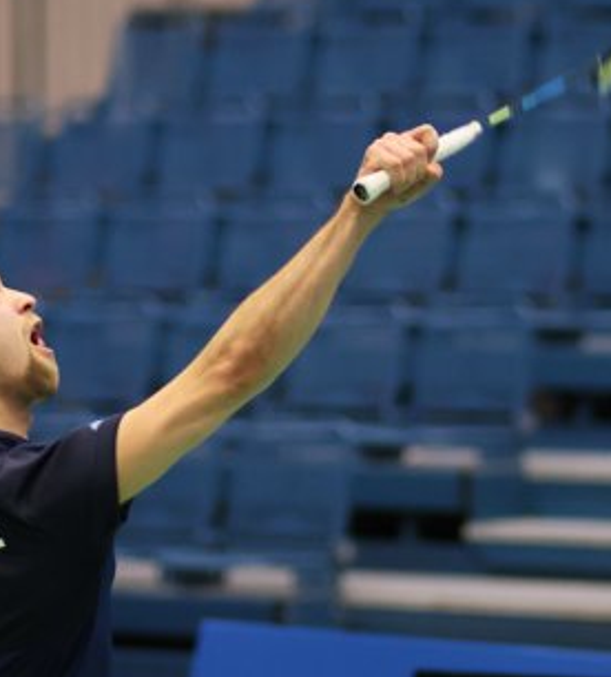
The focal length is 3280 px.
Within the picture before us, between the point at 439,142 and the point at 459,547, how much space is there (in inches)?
329

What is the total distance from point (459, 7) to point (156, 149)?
1580mm

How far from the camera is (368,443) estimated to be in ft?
42.0

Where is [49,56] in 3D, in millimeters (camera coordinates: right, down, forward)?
(-1345, -1484, 17233)

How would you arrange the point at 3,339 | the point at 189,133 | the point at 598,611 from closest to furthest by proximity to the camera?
the point at 3,339 < the point at 598,611 < the point at 189,133

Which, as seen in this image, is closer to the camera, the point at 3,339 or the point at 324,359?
the point at 3,339

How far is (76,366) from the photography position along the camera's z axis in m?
13.5

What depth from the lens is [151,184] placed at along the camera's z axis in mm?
15047

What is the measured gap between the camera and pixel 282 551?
40.6 feet

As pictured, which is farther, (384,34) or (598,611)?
(384,34)

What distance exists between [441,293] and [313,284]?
9258mm

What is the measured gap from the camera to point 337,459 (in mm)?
12383

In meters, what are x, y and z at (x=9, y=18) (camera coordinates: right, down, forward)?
(-1.56, -1.69, 17.26)

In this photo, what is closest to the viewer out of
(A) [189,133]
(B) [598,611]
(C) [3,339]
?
(C) [3,339]

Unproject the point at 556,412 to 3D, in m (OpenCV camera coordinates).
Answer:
(1.03, 0.30, 13.49)

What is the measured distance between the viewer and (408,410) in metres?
13.1

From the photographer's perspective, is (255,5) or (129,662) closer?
(129,662)

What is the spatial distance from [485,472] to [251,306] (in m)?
8.41

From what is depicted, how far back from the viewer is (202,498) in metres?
12.7

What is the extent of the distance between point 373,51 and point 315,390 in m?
2.44

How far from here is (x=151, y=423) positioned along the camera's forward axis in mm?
4382

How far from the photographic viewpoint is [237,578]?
40.3 feet

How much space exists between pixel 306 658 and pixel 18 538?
4.47 m
